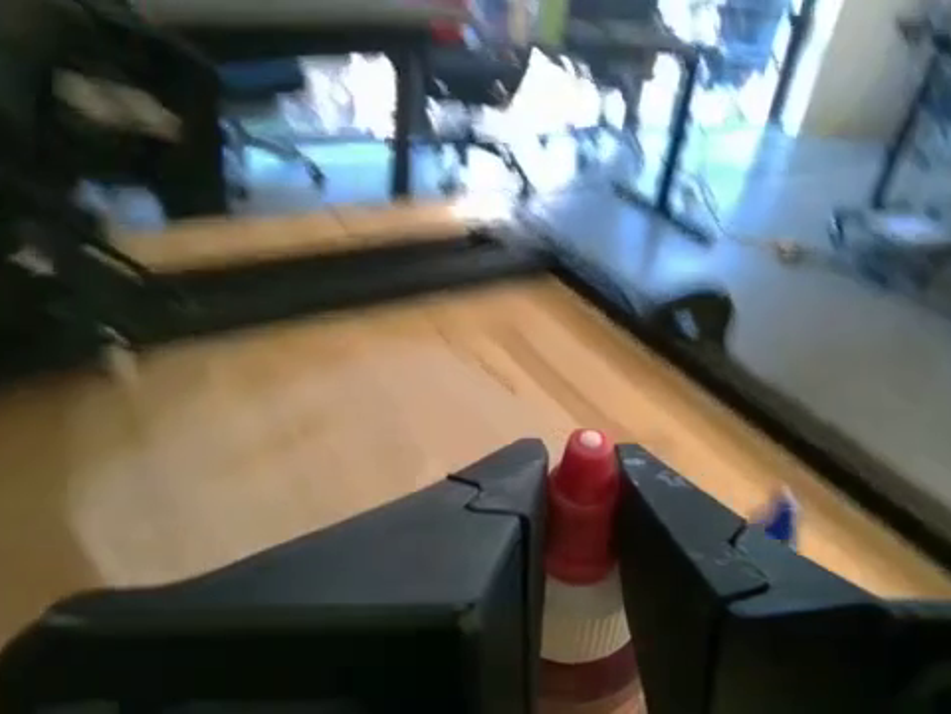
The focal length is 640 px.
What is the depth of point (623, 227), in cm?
297.3
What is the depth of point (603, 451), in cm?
9.3
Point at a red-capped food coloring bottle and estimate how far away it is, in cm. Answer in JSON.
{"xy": [587, 653], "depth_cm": 10.1}
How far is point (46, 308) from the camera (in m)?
0.341
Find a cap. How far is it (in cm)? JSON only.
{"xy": [583, 482], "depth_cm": 9.2}
